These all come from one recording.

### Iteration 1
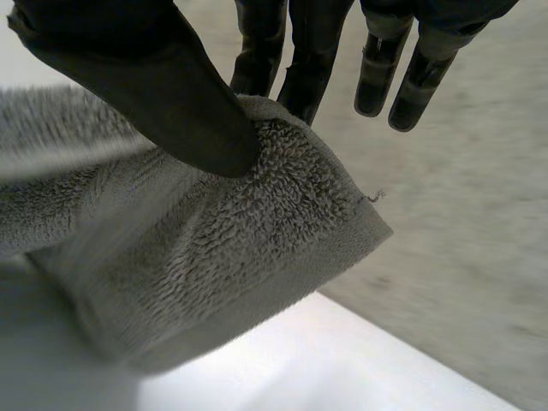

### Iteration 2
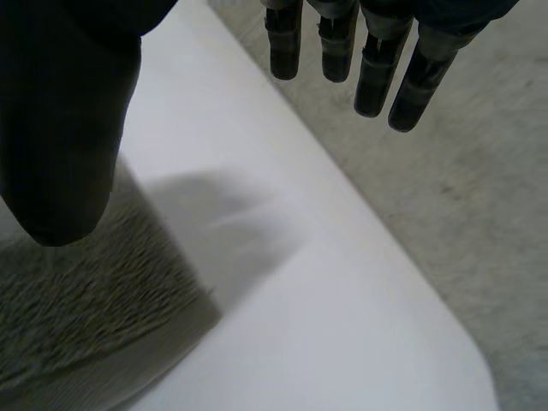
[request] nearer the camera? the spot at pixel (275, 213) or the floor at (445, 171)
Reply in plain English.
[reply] The spot at pixel (275, 213) is closer.
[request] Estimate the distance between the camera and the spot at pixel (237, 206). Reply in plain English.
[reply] It's about 12.1 in away.
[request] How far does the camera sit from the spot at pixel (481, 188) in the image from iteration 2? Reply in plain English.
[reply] About 18.6 in from the camera.
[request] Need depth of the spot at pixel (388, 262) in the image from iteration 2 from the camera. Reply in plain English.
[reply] That's 18.3 in.
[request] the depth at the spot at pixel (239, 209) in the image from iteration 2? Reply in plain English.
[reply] That's 12.2 in.
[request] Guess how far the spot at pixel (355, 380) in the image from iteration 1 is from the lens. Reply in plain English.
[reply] Estimated at 16.8 in.
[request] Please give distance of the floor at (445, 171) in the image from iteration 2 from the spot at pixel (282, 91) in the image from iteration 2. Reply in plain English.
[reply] ~11.4 in
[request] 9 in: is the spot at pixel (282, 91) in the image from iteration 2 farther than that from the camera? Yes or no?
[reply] yes
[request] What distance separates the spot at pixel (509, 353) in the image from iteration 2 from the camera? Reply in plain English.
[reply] It's about 19.5 in away.
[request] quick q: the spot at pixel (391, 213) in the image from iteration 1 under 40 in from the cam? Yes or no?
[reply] yes
